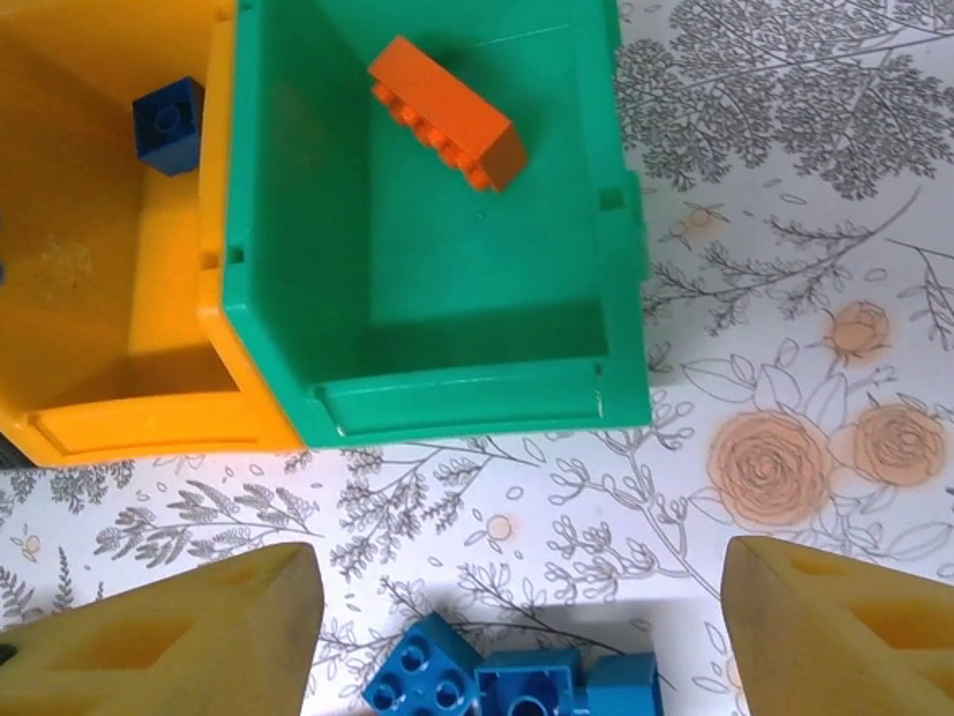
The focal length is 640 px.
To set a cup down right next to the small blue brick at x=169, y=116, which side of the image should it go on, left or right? left
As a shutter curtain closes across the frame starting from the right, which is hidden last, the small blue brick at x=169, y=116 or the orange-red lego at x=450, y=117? the small blue brick
